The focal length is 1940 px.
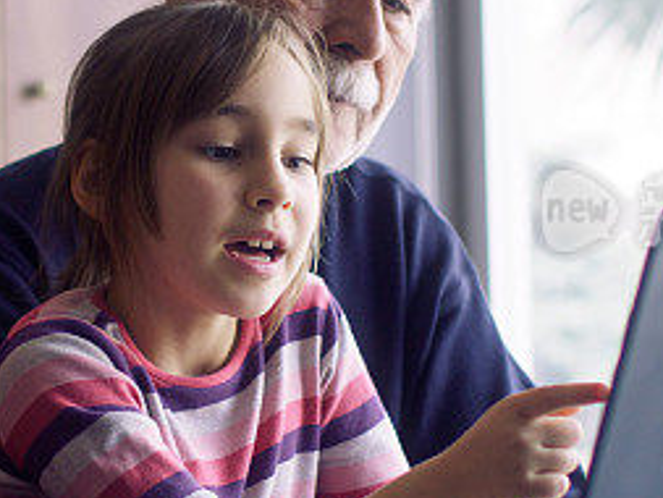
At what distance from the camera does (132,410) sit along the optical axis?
1.16 meters

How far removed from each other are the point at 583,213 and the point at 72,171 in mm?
2861

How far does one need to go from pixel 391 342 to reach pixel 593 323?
99.4 inches

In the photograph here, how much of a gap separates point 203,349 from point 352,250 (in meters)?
0.42

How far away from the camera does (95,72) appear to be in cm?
135

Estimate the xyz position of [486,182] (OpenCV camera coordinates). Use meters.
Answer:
(0.32, -0.14, 4.15)

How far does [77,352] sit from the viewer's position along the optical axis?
119cm

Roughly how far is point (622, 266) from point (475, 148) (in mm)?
387

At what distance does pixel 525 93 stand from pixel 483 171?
0.69 feet

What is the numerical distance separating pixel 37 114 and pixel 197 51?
7.74 ft

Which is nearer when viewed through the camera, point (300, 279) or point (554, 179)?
point (300, 279)

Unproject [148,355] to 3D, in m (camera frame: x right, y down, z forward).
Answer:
(-0.12, 0.07, 1.29)

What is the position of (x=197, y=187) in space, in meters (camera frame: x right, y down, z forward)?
(-0.09, -0.04, 1.27)

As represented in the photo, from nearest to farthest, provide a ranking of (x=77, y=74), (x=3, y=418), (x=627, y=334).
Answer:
(x=627, y=334) → (x=3, y=418) → (x=77, y=74)

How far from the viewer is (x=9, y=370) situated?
1200 millimetres

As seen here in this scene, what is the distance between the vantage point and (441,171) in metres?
4.19

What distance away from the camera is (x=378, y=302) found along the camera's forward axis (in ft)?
5.60

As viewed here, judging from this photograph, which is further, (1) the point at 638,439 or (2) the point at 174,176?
(2) the point at 174,176

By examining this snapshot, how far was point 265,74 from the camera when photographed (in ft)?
4.27

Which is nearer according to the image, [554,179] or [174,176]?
[174,176]

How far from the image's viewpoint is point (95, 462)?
3.74ft

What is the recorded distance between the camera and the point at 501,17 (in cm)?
420

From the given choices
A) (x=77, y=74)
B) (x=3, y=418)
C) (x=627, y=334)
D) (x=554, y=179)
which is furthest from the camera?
(x=554, y=179)
